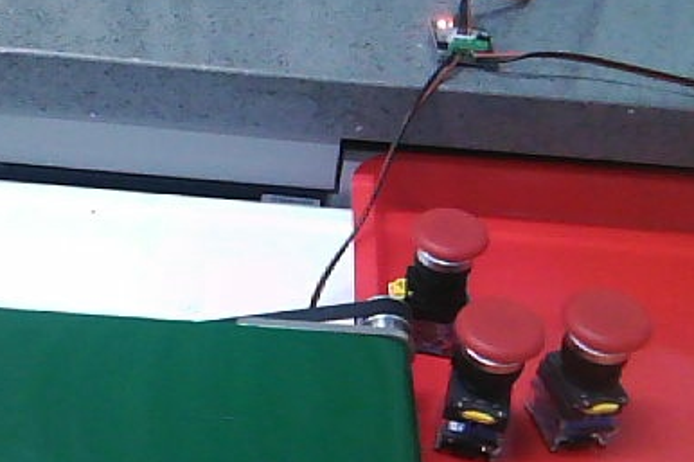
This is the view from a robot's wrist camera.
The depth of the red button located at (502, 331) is 38.2 cm.
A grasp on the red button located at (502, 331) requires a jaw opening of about 3.6 cm.
